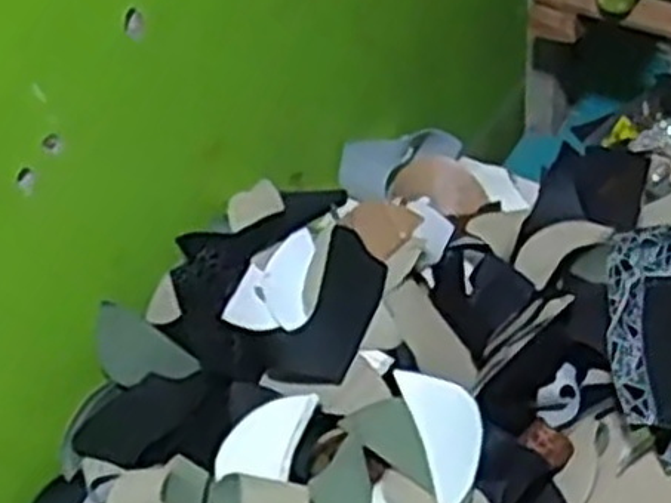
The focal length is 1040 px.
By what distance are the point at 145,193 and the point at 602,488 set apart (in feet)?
1.219

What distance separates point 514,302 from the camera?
758mm

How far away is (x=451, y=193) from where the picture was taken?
0.914 metres

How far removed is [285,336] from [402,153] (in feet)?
0.858

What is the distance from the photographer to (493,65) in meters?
1.226

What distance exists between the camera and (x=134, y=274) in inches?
30.22

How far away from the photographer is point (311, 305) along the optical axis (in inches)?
30.40

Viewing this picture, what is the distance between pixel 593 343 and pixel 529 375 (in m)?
0.053

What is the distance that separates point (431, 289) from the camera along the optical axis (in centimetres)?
77.0

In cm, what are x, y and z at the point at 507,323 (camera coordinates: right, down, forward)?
(12.7, 5.2, 75.5)

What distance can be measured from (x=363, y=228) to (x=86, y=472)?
0.252 meters

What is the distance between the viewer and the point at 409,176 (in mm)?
912

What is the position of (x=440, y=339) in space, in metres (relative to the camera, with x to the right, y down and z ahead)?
(0.079, 0.064, 0.758)

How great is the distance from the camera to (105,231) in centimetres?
71.8

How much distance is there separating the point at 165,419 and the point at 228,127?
0.747ft

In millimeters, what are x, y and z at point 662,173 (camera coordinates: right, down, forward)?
(346, -82, 1058)

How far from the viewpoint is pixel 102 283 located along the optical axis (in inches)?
28.98
